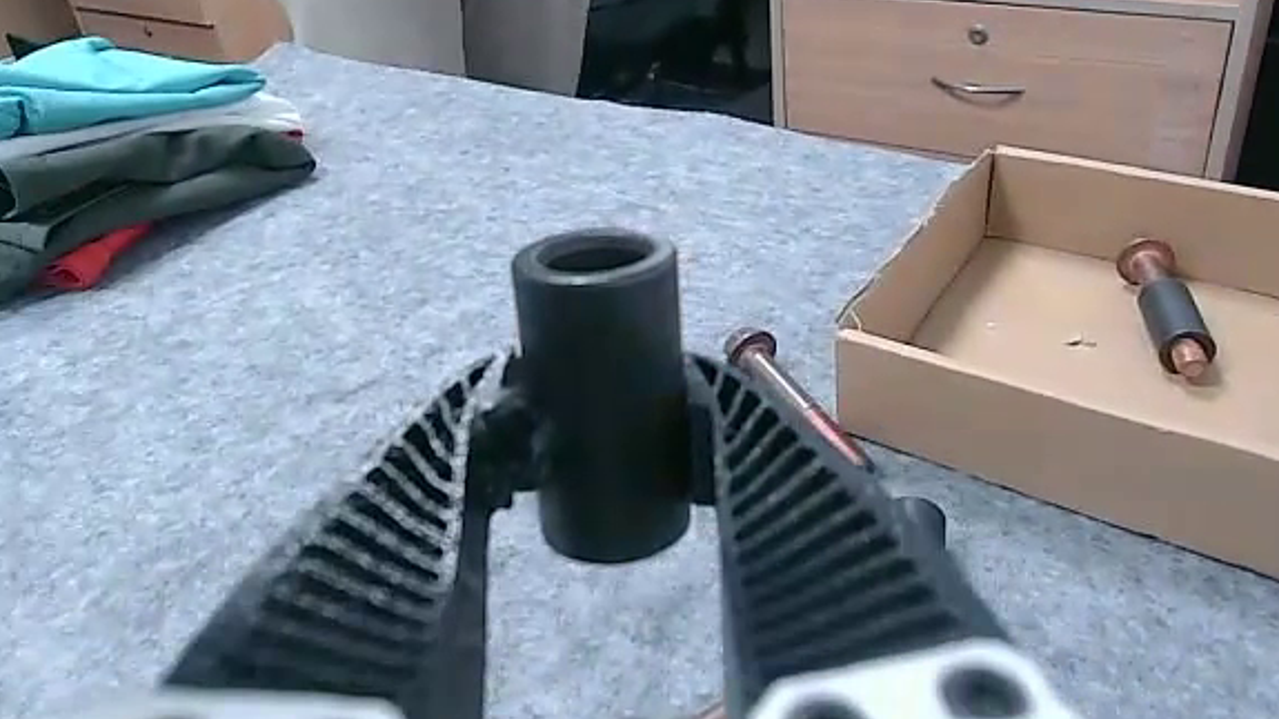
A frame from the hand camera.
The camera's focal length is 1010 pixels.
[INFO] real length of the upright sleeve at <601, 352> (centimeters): 4.1
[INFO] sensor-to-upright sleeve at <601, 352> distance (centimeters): 11.5
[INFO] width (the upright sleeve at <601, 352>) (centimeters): 1.9
